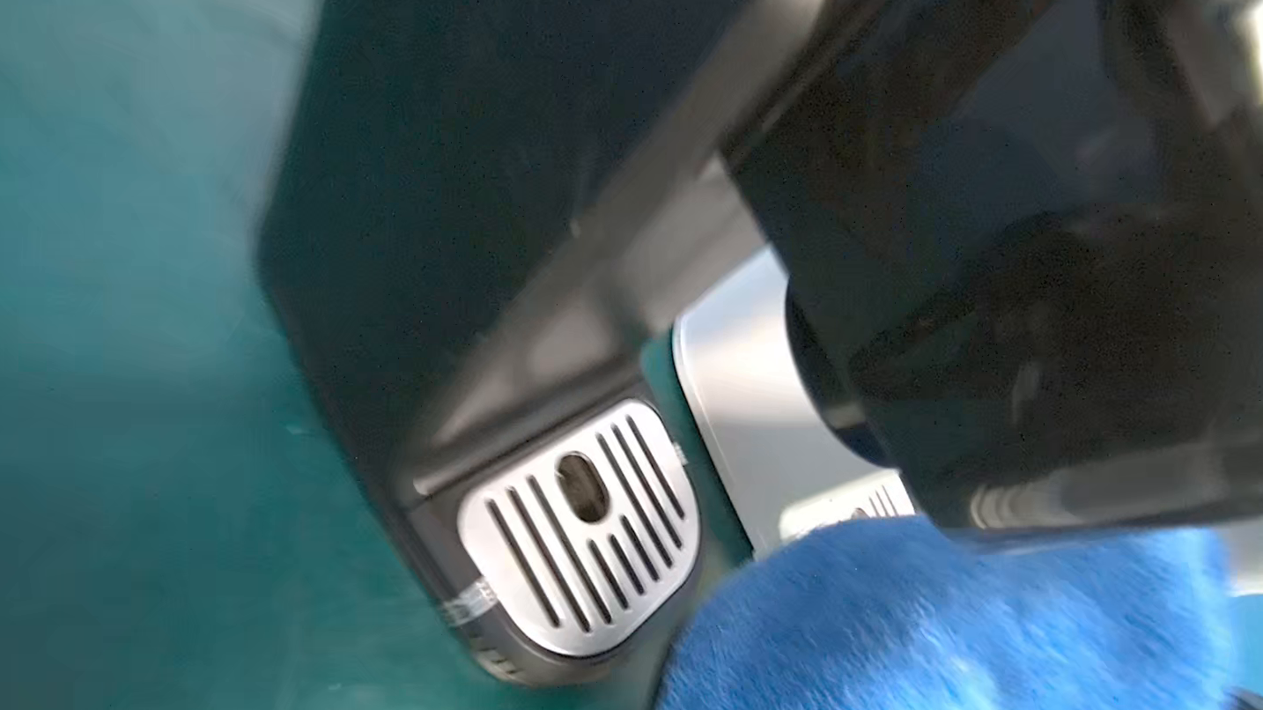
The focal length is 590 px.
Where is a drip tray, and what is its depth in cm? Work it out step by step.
Position in the image: (580, 530)
Edge pixels: (540, 447), (642, 624)
Span in pixels = sqrt((642 - 540)^2 + (624 - 447)^2) = 204 px
Real span: about 7.0 cm
Depth = focal length * real span / span in pixels = 590 * 7.0 / 204 = 20.2 cm
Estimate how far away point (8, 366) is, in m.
0.152
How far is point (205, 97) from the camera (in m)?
0.204
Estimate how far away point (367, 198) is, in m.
0.141
